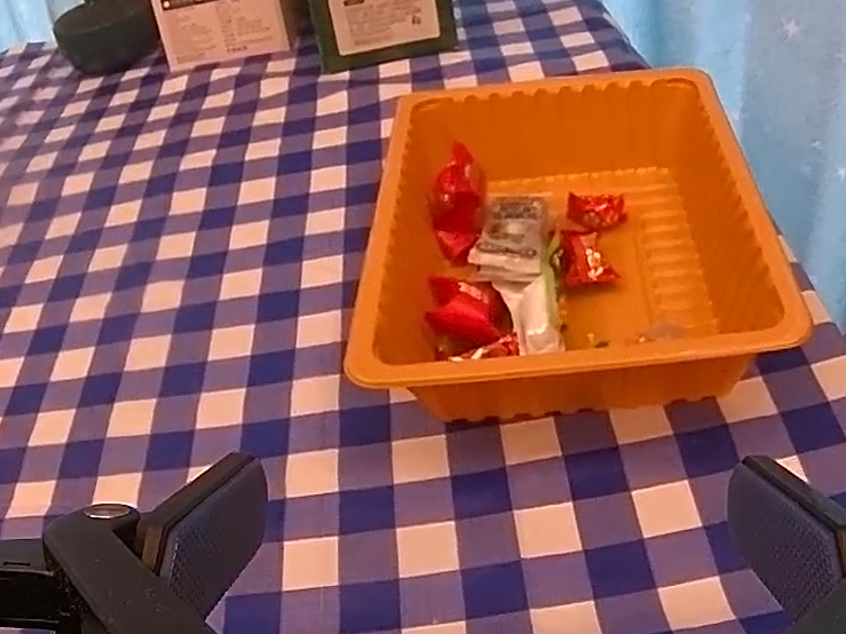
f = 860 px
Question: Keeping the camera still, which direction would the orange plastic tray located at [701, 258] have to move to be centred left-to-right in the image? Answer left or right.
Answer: left

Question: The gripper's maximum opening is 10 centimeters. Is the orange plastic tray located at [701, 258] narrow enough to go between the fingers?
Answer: no

